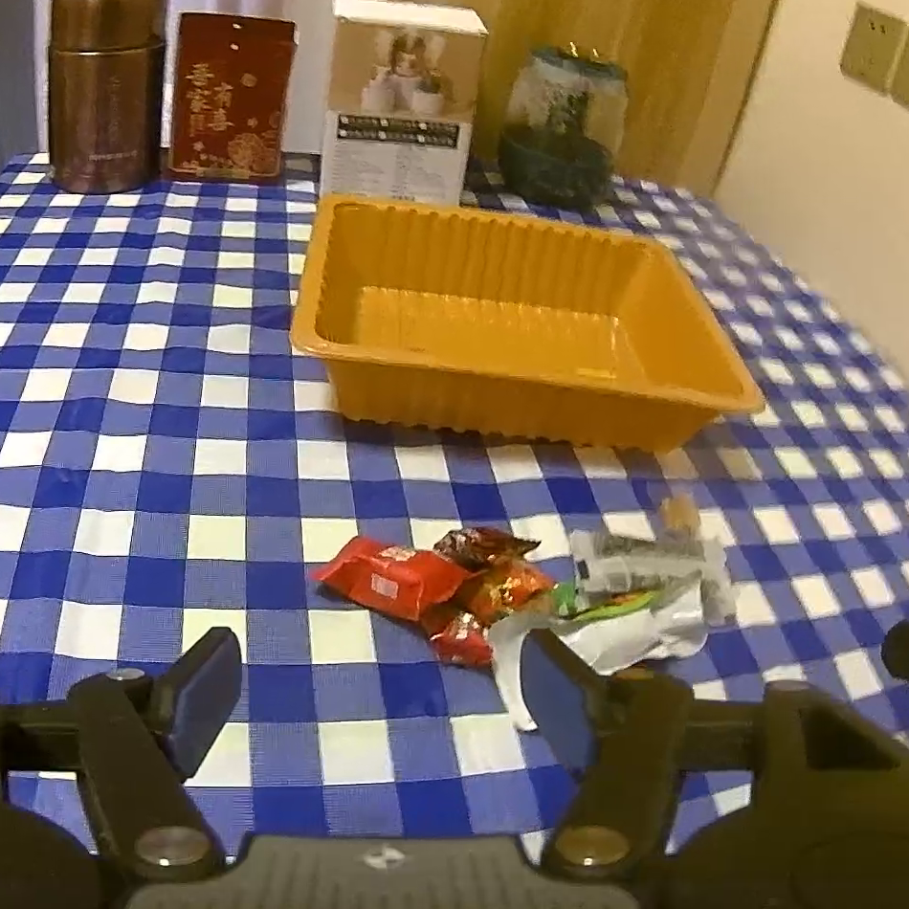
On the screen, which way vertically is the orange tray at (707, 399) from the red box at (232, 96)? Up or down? down
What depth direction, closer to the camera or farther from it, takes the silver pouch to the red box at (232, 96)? farther
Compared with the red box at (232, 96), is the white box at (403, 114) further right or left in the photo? right
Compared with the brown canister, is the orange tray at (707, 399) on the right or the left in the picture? right
